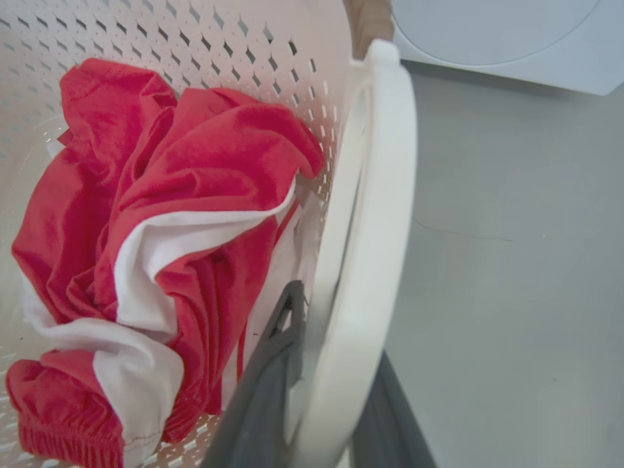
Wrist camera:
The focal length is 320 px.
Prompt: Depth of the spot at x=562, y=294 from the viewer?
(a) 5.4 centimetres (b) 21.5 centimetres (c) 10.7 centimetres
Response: b

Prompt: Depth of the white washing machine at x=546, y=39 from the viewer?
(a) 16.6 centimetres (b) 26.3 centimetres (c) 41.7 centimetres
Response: a

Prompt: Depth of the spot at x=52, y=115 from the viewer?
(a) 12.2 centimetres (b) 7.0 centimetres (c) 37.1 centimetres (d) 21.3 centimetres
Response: d

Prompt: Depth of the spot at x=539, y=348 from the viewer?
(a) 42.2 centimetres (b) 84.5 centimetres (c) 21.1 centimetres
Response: c

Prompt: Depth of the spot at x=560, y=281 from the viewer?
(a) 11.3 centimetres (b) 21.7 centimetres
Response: b

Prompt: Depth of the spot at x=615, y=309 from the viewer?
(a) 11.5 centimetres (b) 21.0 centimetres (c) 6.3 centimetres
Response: b

